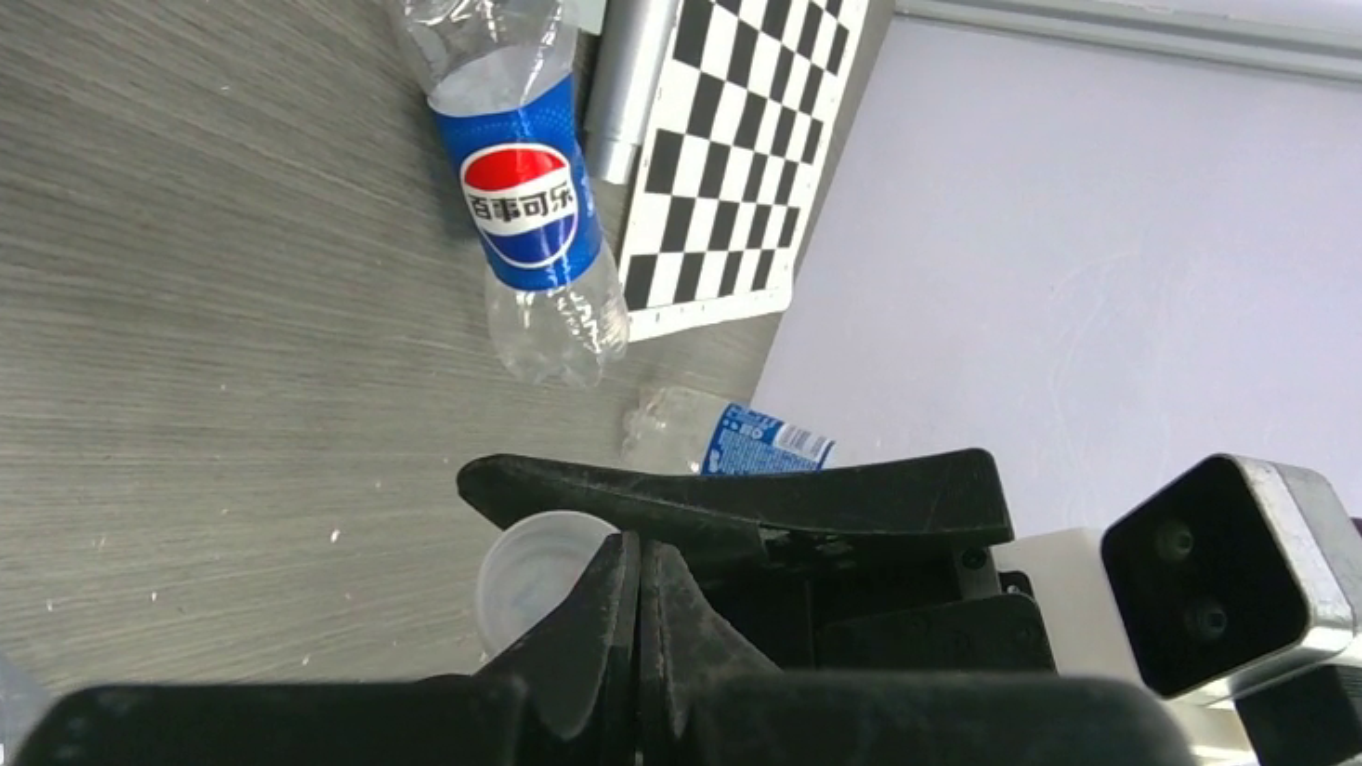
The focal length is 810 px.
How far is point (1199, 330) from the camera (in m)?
0.688
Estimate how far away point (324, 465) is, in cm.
33.1
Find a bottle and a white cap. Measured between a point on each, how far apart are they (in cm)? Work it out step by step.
Bottle: at (487, 47), depth ~ 27.7 cm
White cap: at (541, 553), depth ~ 15.6 cm
Difference across the image ~ 16.3 cm
Depth difference = 27.7 - 15.6 = 12.1 cm
Straight-line distance = sqrt(difference across the image**2 + depth difference**2) = sqrt(16.3**2 + 12.1**2) = 20.3 cm
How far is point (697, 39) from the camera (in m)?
0.465
